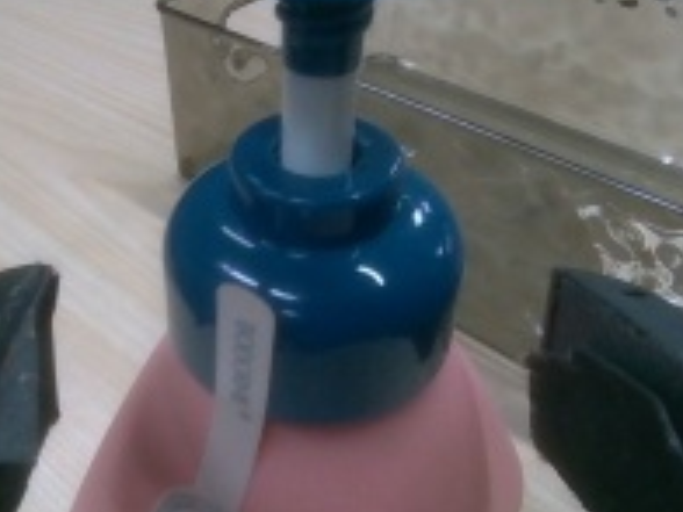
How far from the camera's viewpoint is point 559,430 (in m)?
0.099

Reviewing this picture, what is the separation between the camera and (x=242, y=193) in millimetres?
86

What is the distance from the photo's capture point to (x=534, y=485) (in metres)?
0.220

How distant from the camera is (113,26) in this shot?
17.05 inches

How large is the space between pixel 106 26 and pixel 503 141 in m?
0.307

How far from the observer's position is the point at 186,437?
99 mm

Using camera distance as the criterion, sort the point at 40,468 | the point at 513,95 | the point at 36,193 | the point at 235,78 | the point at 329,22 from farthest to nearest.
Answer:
the point at 513,95 > the point at 36,193 > the point at 235,78 > the point at 40,468 > the point at 329,22

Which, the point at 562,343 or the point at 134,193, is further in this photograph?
the point at 134,193

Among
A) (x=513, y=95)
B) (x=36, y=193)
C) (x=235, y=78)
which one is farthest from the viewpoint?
(x=513, y=95)

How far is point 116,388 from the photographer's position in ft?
0.766

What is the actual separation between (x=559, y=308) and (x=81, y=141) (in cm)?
28.8

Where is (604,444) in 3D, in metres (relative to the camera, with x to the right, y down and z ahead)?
(0.029, 0.021, 0.090)

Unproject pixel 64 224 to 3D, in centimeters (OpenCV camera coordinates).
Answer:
(-11.2, -1.3, 29.2)

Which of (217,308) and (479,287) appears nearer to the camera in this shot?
(217,308)

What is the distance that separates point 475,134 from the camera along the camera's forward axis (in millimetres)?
213

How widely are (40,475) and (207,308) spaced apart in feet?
0.493

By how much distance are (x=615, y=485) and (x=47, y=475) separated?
17.0cm

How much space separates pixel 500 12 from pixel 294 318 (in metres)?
0.312

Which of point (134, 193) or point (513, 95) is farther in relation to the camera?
point (513, 95)

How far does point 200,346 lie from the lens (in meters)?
0.088

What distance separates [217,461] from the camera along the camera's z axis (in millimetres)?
96

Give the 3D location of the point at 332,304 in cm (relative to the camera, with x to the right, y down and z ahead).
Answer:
(-0.1, 0.5, 8.4)

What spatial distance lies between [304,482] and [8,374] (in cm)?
3.9
